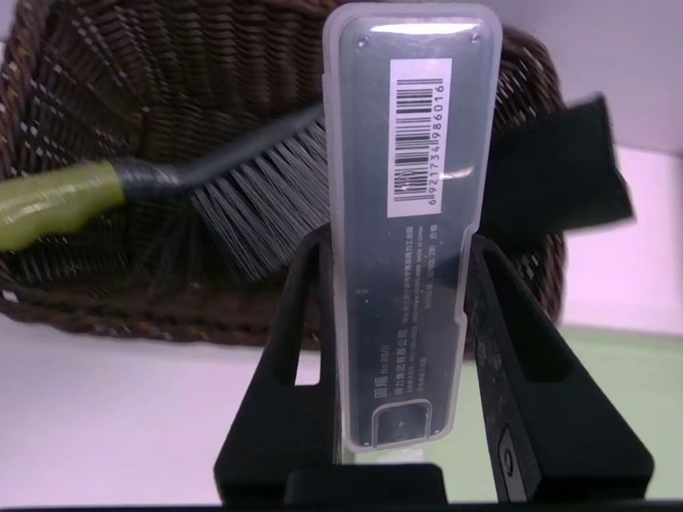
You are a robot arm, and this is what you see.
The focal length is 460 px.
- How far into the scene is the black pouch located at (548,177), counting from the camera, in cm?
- 22.6 centimetres.
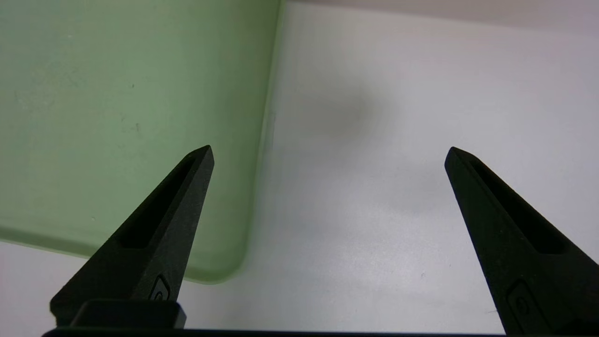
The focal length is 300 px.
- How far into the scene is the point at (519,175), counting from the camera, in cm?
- 22.2 centimetres.
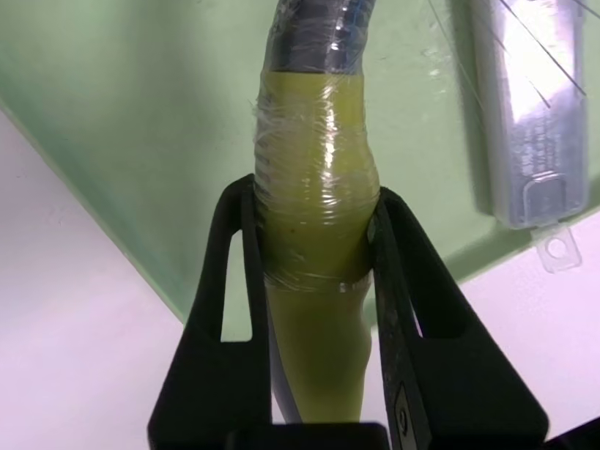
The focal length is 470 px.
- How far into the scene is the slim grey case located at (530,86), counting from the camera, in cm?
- 17.7 centimetres.
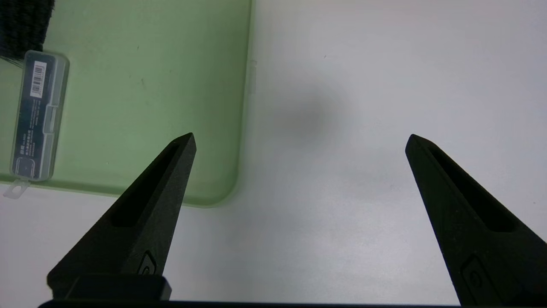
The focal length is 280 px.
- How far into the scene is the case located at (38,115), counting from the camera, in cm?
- 26.7 centimetres.
